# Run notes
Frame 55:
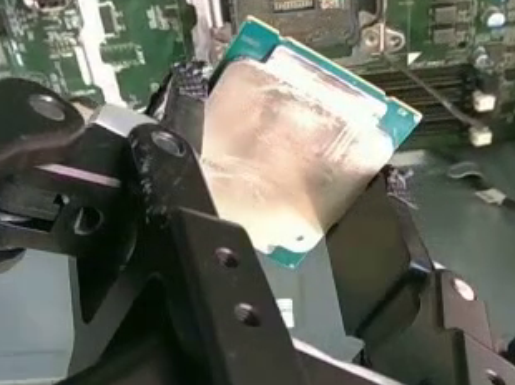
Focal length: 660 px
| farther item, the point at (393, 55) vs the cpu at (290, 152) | point at (393, 55) |
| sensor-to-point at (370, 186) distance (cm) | 15 |
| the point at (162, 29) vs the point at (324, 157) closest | point at (324, 157) |
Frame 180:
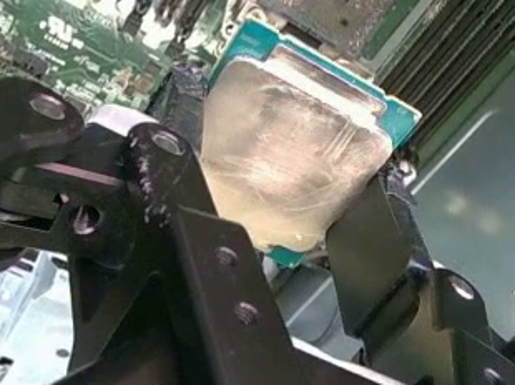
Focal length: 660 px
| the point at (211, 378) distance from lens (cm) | 7 |
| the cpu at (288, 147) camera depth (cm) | 14 |
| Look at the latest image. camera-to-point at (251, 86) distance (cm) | 14 |
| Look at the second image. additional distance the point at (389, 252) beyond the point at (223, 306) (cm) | 6 |
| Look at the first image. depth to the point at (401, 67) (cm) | 32 |
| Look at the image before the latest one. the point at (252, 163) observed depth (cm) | 15 |
